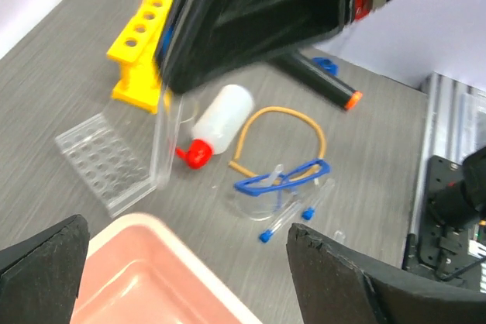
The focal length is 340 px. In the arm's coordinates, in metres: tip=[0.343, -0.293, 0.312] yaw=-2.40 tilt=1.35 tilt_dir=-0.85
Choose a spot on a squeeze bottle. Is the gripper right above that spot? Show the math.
Squeeze bottle: at (224, 116)
Where the gripper would land: (167, 311)
Error right in the picture ≈ 0.073 m
Error up in the picture ≈ 0.264 m
Picture right, in the arm's axes = (cos(yaw), sin(yaw)) = (cos(-2.40), sin(-2.40)) = (-0.737, -0.675)
Picture up, in the arm's axes = (-sin(yaw), cos(yaw)) = (0.675, -0.737)
Move = error right × picture right + error up × picture up = 0.073 × (-0.737, -0.675) + 0.264 × (0.675, -0.737) = (0.124, -0.244) m
Target = tip + move = (0.343, -0.293) + (0.124, -0.244) = (0.467, -0.537) m
Length of the move = √(0.124² + (-0.244)²) = 0.274 m
Lined up (within 0.02 m)? 0.274 ≥ 0.02, so no
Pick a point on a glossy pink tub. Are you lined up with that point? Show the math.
Glossy pink tub: at (160, 319)
Where the gripper would land: (167, 311)
Error right in the picture ≈ -0.008 m
Error up in the picture ≈ -0.009 m
Picture right, in the arm's axes = (cos(yaw), sin(yaw)) = (cos(-2.40), sin(-2.40)) = (-0.737, -0.675)
Picture up, in the arm's axes = (-sin(yaw), cos(yaw)) = (0.675, -0.737)
Move = error right × picture right + error up × picture up = -0.008 × (-0.737, -0.675) + (-0.009) × (0.675, -0.737) = (0.000, 0.012) m
Target = tip + move = (0.343, -0.293) + (0.000, 0.012) = (0.343, -0.281) m
Length of the move = √(0.000² + 0.012²) = 0.012 m
Lined up (within 0.02 m)? 0.012 < 0.02, so yes
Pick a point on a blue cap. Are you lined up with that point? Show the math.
Blue cap: at (265, 236)
Where the gripper would land: (167, 311)
Error right in the picture ≈ 0.132 m
Error up in the picture ≈ 0.099 m
Picture right, in the arm's axes = (cos(yaw), sin(yaw)) = (cos(-2.40), sin(-2.40)) = (-0.737, -0.675)
Picture up, in the arm's axes = (-sin(yaw), cos(yaw)) = (0.675, -0.737)
Move = error right × picture right + error up × picture up = 0.132 × (-0.737, -0.675) + 0.099 × (0.675, -0.737) = (-0.030, -0.162) m
Target = tip + move = (0.343, -0.293) + (-0.030, -0.162) = (0.313, -0.455) m
Length of the move = √((-0.030)² + (-0.162)²) = 0.165 m
Lined up (within 0.02 m)? 0.165 ≥ 0.02, so no
